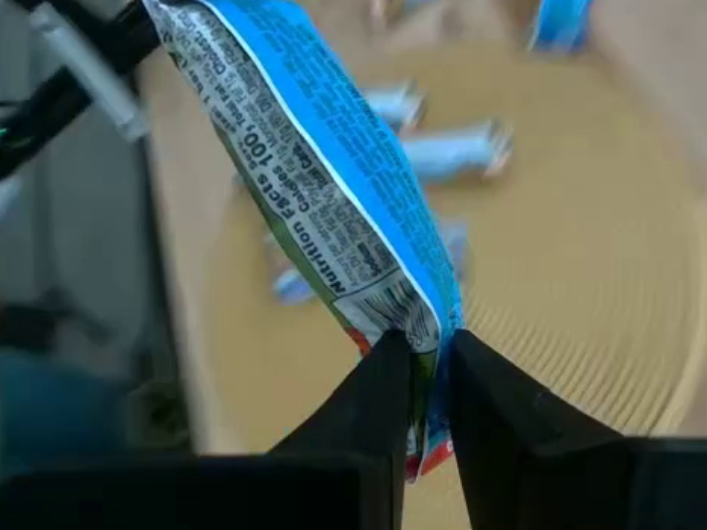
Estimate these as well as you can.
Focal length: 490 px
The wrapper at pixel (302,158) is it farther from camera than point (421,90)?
no

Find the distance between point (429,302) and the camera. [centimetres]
9.5 cm

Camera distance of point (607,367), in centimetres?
26.7 cm

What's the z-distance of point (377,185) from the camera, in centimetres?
9.8 cm

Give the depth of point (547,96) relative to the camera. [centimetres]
32.5 cm

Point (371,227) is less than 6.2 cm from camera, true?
no

